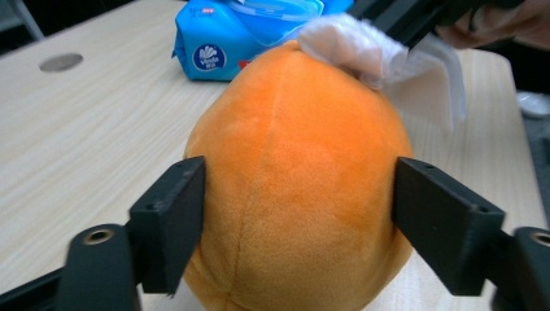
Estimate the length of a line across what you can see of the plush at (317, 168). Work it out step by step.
Real span ≈ 6.0 cm
Endpoints: (206, 168), (393, 168)
Span in the image = 393 − 206 = 187 px
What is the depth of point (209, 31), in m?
0.279
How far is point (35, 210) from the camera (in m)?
0.204
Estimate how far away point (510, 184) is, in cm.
21.8
